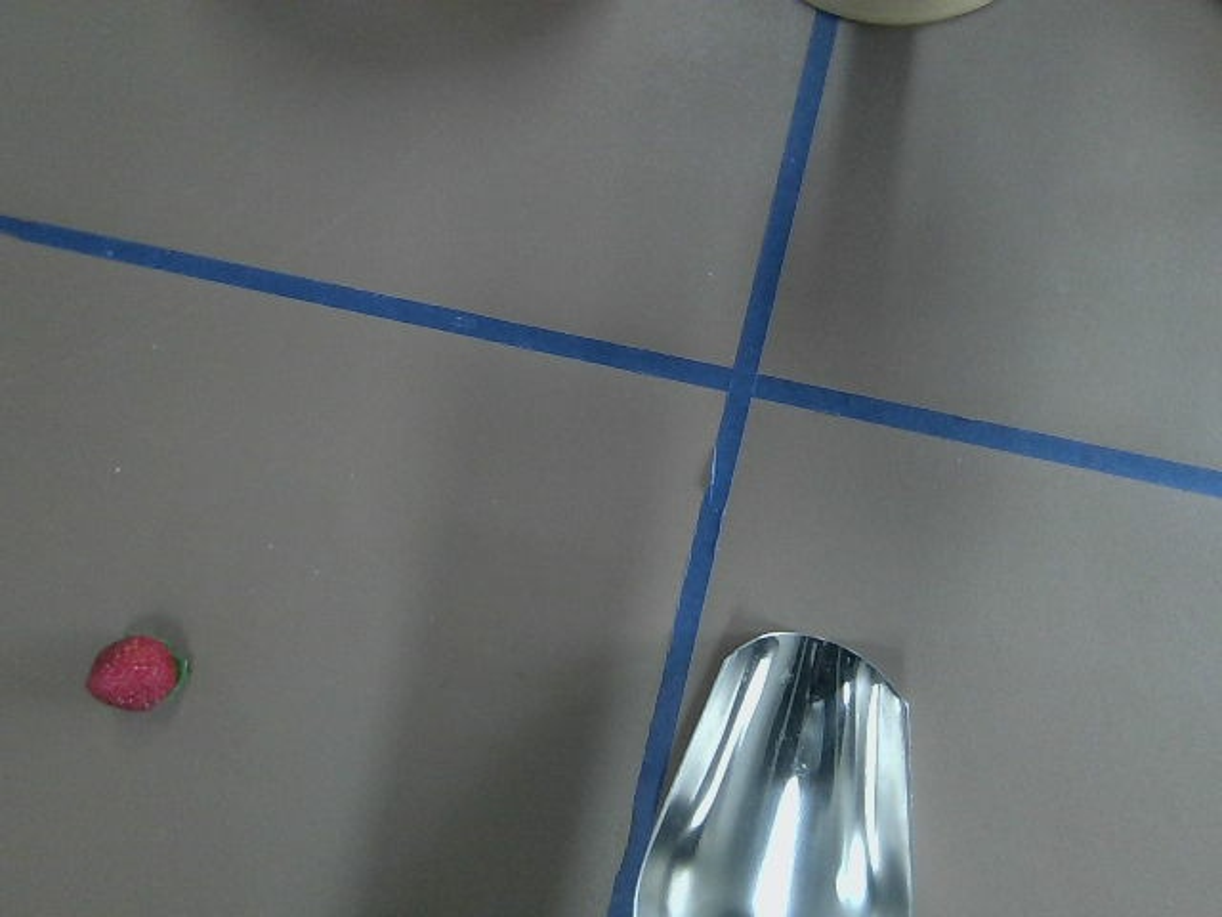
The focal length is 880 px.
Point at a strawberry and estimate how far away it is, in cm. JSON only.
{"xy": [138, 673], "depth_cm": 35.8}
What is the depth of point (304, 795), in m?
0.37
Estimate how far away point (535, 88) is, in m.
0.38
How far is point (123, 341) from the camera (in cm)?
39.2
